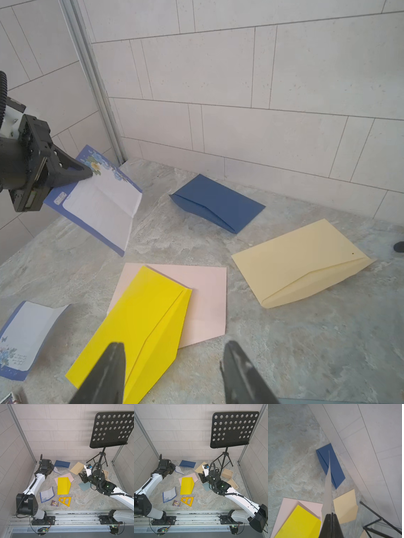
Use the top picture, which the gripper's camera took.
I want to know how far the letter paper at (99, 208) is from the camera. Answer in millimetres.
about 314mm
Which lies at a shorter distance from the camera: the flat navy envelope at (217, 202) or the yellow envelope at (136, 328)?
the yellow envelope
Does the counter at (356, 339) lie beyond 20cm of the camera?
yep
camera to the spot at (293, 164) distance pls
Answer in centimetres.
about 56.7cm
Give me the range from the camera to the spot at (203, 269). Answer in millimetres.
about 488mm
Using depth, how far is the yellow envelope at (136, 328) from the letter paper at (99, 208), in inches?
about 8.7in
